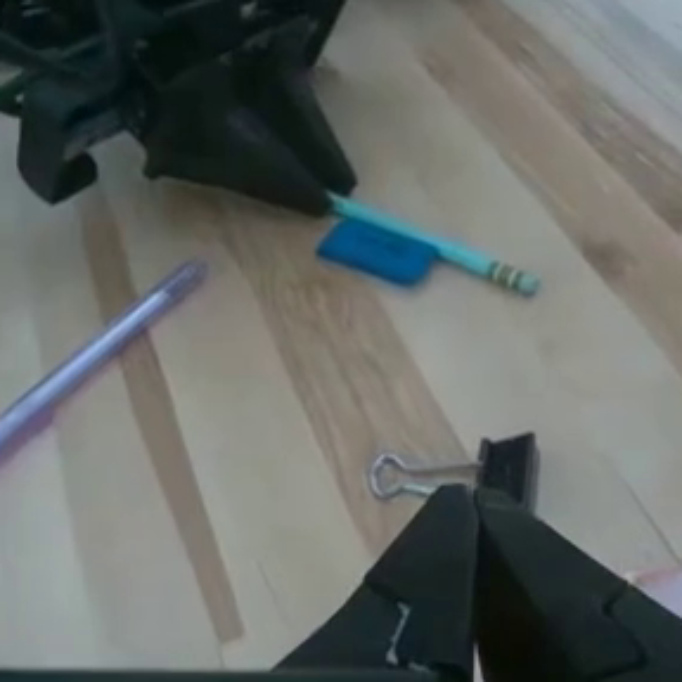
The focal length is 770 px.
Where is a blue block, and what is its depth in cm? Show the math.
Pixel: (361, 247)
Endpoints: (327, 236), (428, 270)
Span in the image = sqrt((428 - 327)^2 + (270 - 236)^2) = 107 px
True span ≈ 4.7 cm
Distance from the camera = focal length * true span / span in the image = 770 * 4.7 / 107 = 33.8 cm
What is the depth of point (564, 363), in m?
0.29
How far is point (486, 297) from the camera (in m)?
0.31
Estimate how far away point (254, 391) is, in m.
0.29
